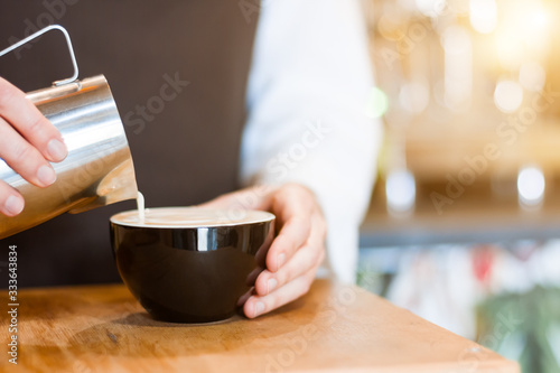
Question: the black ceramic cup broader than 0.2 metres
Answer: No.

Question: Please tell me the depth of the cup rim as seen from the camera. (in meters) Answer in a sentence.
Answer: The distance between the lens and the cup rim is 0.639 metres.

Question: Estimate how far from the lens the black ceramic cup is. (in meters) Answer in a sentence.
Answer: The black ceramic cup appears at a camera distance of 0.643 metres.

